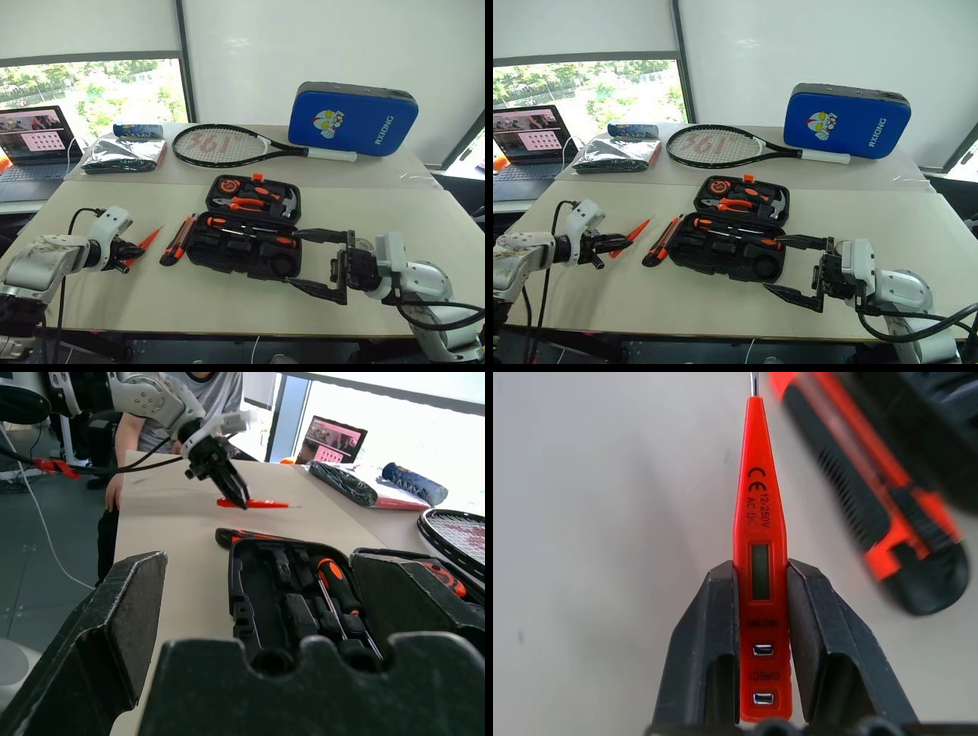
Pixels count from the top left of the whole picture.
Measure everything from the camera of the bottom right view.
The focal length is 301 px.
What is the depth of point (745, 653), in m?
0.09
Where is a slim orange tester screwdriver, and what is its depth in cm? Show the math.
Position in the image: (757, 523)
Edge pixels: (733, 559), (787, 557)
Apparent size = √((787 − 733)² + (559 − 557)²) = 54 px
Physical size ≈ 1.5 cm
Distance from the camera = focal length × physical size ÷ apparent size = 301 × 1.5 ÷ 54 = 8.4 cm
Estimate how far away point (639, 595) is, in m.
0.12
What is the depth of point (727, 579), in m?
0.08
